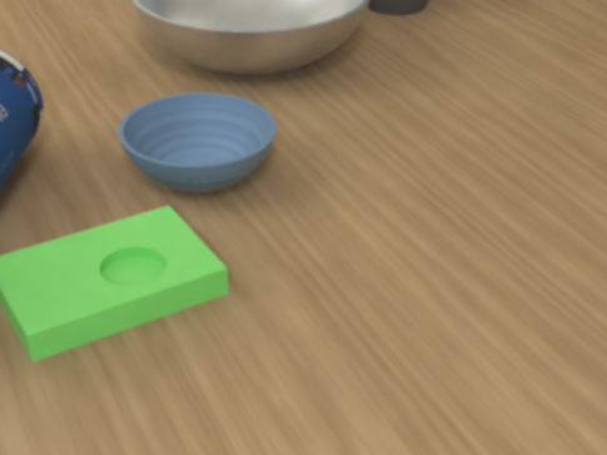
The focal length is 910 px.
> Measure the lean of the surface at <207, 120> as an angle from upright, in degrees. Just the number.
33
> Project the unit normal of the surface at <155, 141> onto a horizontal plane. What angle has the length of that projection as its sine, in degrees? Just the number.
49
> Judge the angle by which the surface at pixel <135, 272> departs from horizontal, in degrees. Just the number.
0
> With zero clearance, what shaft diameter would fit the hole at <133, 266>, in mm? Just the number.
31
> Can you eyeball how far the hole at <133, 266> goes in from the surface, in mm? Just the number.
6
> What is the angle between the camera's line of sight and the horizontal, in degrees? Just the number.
34
